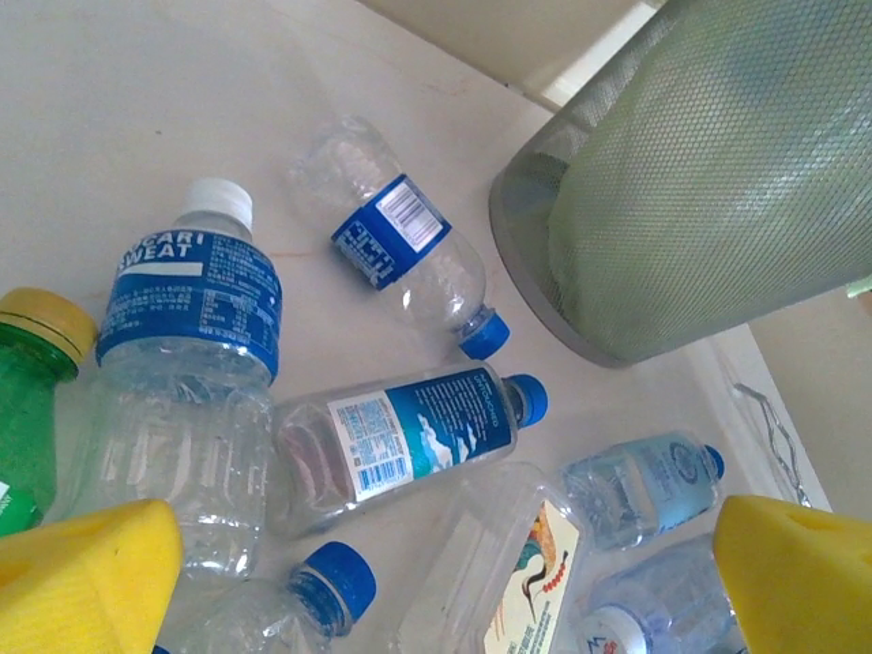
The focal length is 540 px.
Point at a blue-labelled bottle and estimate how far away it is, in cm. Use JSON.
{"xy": [188, 334], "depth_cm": 17.9}
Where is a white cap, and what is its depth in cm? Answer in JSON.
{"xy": [210, 194], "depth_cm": 22.8}
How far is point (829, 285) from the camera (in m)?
0.336
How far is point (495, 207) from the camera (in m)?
0.434
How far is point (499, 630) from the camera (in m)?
0.203
